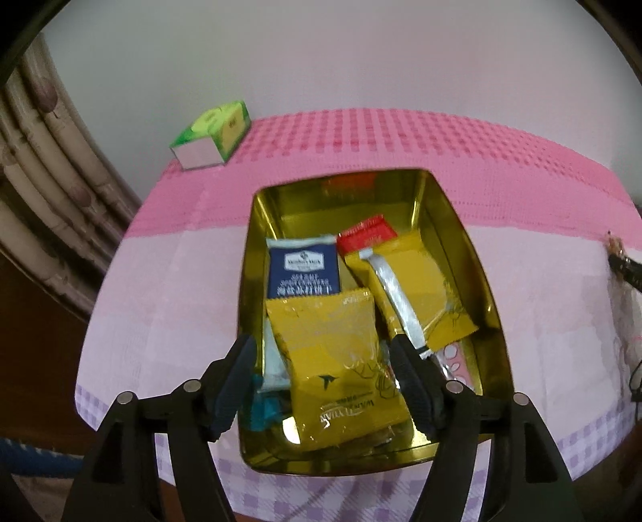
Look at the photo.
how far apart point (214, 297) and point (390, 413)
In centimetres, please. 18.7 centimetres.
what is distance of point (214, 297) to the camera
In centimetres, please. 22.6 centimetres.
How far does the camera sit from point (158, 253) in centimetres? 27.0 centimetres.
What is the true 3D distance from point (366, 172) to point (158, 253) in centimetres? 27.0 centimetres.
